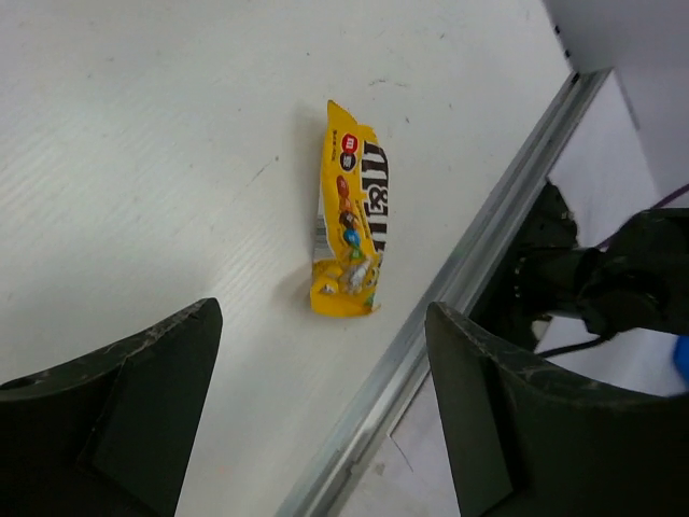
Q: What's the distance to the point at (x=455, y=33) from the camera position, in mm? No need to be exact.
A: 345 mm
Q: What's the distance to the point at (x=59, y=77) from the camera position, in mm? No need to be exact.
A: 197 mm
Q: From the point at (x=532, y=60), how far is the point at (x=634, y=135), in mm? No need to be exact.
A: 226 mm
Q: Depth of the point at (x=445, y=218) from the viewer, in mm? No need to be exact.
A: 345 mm
